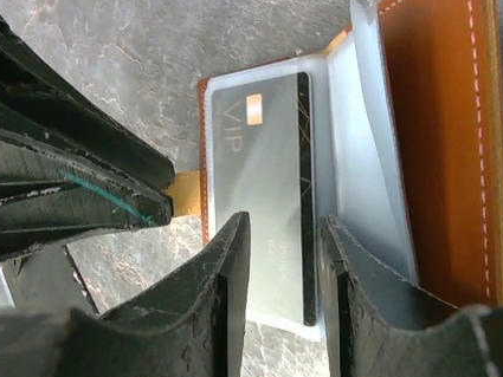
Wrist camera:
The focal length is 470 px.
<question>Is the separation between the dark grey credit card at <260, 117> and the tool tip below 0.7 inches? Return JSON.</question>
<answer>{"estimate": false}</answer>
